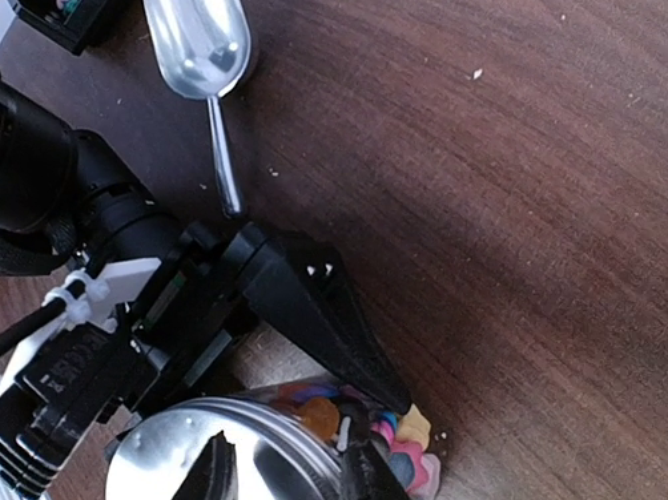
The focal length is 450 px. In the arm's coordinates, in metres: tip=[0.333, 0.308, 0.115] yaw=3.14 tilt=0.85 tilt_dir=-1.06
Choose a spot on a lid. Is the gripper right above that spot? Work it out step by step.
Lid: pixel (288, 468)
Going straight down, the gripper lands at: (301, 448)
Error right in the picture ≈ -0.003 m
Error up in the picture ≈ -0.005 m
Picture right, in the arm's axes = (cos(yaw), sin(yaw)) = (cos(3.14), sin(3.14)) = (-1.000, 0.002)
Picture up, in the arm's axes = (-sin(yaw), cos(yaw)) = (-0.002, -1.000)
Move = error right × picture right + error up × picture up = -0.003 × (-1.000, 0.002) + (-0.005) × (-0.002, -1.000) = (0.003, 0.005) m
New position = tip + move = (0.333, 0.308) + (0.003, 0.005) = (0.336, 0.313) m
Length of the move = √(0.003² + 0.005²) = 0.006 m
Lined up (within 0.02 m)? 0.006 < 0.02, so yes
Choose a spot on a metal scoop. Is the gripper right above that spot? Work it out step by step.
Metal scoop: pixel (192, 5)
Going straight down, the gripper lands at: (301, 448)
Error right in the picture ≈ -0.087 m
Error up in the picture ≈ 0.211 m
Picture right, in the arm's axes = (cos(yaw), sin(yaw)) = (cos(3.14), sin(3.14)) = (-1.000, 0.002)
Picture up, in the arm's axes = (-sin(yaw), cos(yaw)) = (-0.002, -1.000)
Move = error right × picture right + error up × picture up = -0.087 × (-1.000, 0.002) + 0.211 × (-0.002, -1.000) = (0.087, -0.211) m
New position = tip + move = (0.333, 0.308) + (0.087, -0.211) = (0.420, 0.097) m
Length of the move = √(0.087² + (-0.211)²) = 0.228 m
Lined up (within 0.02 m)? 0.228 ≥ 0.02, so no
